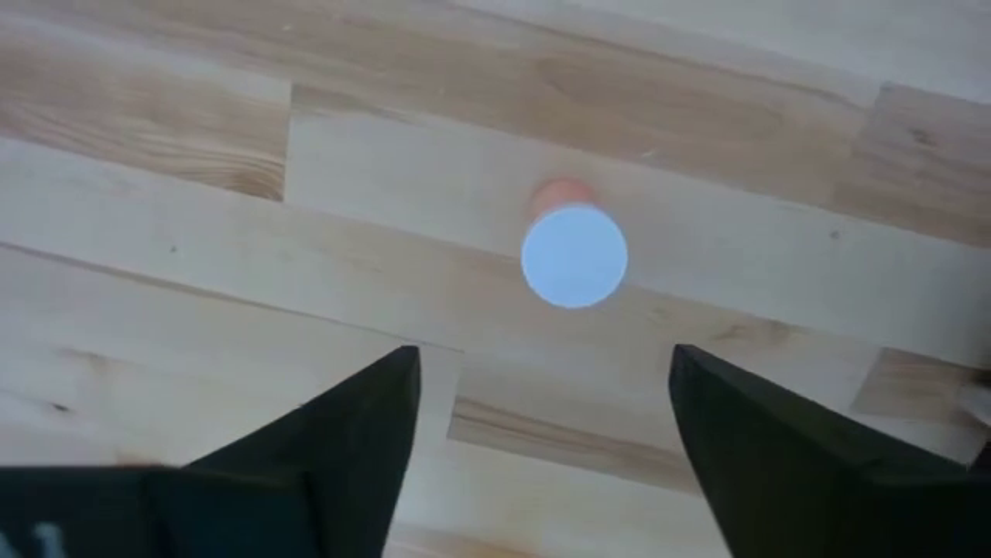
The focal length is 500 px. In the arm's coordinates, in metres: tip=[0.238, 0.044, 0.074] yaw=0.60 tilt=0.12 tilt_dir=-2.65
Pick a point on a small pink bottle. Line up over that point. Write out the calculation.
Small pink bottle: at (575, 251)
Where the gripper would land: (552, 317)
Error right in the picture: about 0.005 m
Error up in the picture: about 0.018 m
Picture right, in the arm's axes = (cos(yaw), sin(yaw)) = (cos(0.60), sin(0.60)) = (0.825, 0.565)
Picture up, in the arm's axes = (-sin(yaw), cos(yaw)) = (-0.565, 0.825)
Move = error right * picture right + error up * picture up = 0.005 * (0.825, 0.565) + 0.018 * (-0.565, 0.825) = (-0.006, 0.018) m
Target = tip + move = (0.238, 0.044) + (-0.006, 0.018) = (0.232, 0.062) m
Length of the move = sqrt((-0.006)^2 + 0.018^2) = 0.019 m
Lined up already (within 0.02 m)? 0.019 < 0.02, so yes
